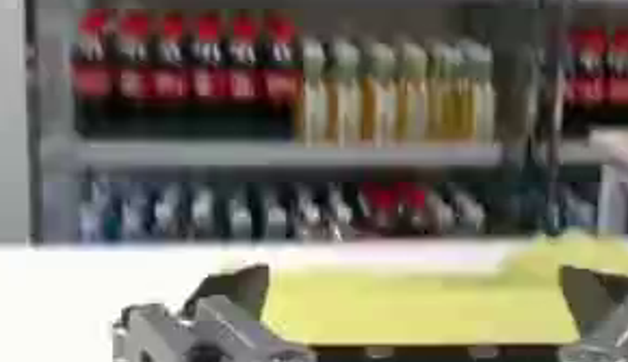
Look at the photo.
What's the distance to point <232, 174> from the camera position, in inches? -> 66.2
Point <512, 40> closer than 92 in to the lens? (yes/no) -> Yes.
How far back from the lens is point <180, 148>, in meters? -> 1.406
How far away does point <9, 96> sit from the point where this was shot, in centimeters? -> 194.9
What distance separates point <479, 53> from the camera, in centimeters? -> 149.1
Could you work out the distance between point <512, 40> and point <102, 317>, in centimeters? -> 110.7
